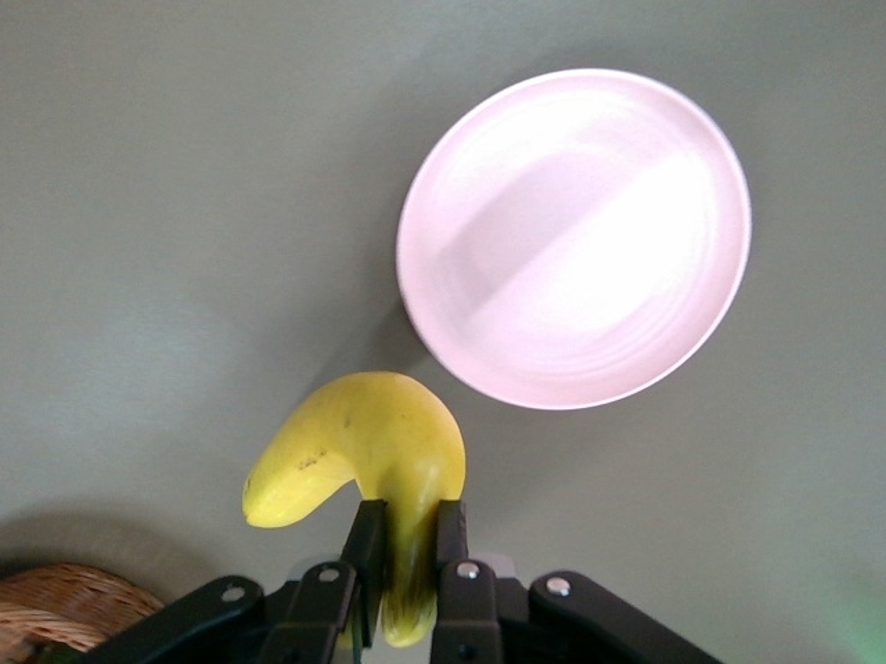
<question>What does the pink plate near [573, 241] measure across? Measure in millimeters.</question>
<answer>Roughly 198 mm.</answer>
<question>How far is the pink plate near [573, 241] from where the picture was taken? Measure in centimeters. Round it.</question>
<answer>Roughly 32 cm.</answer>
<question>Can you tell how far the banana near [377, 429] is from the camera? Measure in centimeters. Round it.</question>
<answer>Roughly 16 cm.</answer>
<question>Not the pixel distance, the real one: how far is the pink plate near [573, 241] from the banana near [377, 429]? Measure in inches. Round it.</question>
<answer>Roughly 8 in.</answer>
